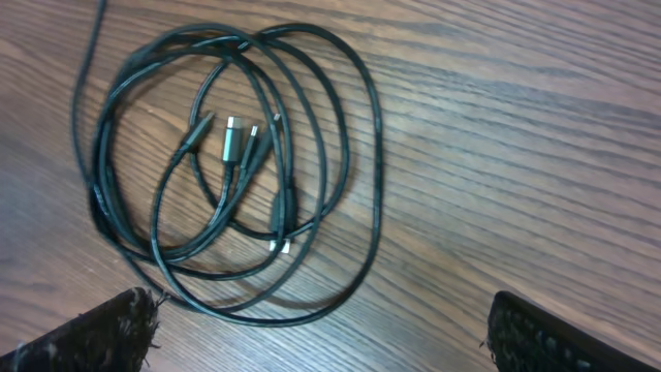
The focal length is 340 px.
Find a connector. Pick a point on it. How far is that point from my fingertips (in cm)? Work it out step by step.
Where the fingertips would meet: at (326, 307), depth ≈ 9.5 cm
Connector: at (232, 130), depth ≈ 21.9 cm
Ahead = object depth − fingertip depth = 21.9 − 9.5 = 12.4 cm
Right of the fingertips ≈ -6.2 cm
Down from the fingertips ≈ -7.0 cm
Straight-line distance = √(ahead² + right² + down²) = √(12.4² + (-6.2)² + (-7.0)²) = 15.5 cm
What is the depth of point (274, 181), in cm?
22.3
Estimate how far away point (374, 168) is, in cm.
20.8
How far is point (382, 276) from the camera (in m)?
0.209
